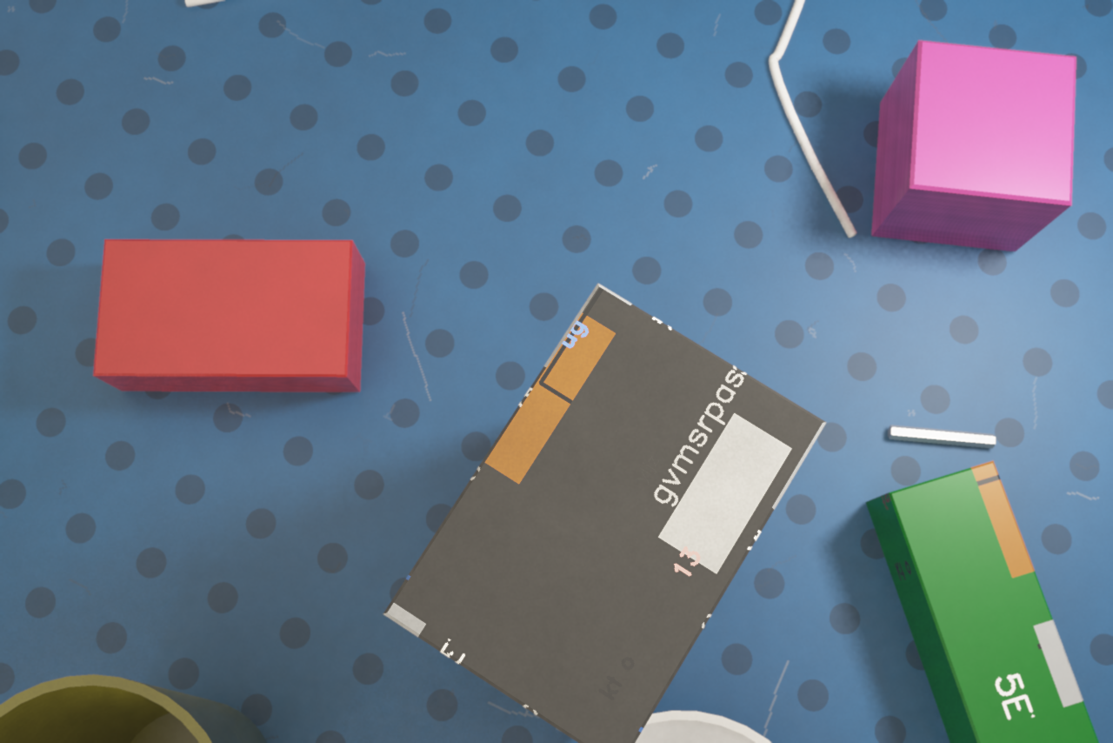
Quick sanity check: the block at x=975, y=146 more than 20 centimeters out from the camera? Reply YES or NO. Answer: YES
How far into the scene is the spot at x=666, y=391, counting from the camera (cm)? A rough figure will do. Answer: about 30 centimeters
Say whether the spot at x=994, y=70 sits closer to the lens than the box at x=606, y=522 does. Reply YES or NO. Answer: NO
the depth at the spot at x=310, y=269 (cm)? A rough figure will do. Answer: about 45 centimeters
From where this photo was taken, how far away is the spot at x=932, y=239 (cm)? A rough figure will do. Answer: about 48 centimeters
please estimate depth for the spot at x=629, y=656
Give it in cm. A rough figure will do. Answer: about 29 centimeters
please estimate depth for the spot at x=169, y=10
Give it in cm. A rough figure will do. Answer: about 51 centimeters
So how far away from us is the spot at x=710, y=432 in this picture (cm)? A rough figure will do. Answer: about 30 centimeters
